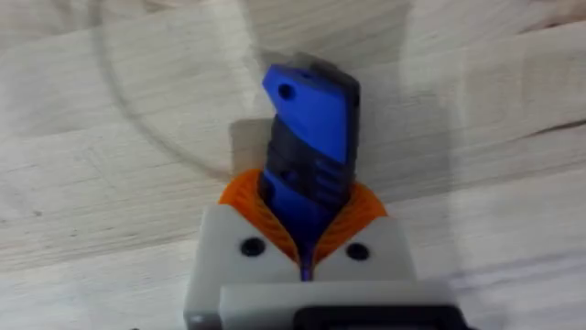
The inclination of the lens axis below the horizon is 58°.
